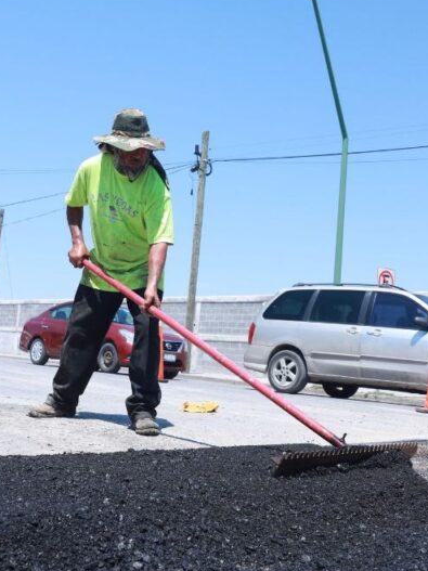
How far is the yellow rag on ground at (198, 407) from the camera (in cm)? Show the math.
Edges: (182, 406), (218, 407)
Real size ~ 28.4 cm
Apparent size = sqrt((218 - 182)**2 + (407 - 406)**2) = 36 px
Focal length ~ 850 px
Distance from the camera = focal length * real size / apparent size = 850 * 28.4 / 36 = 670.6 cm
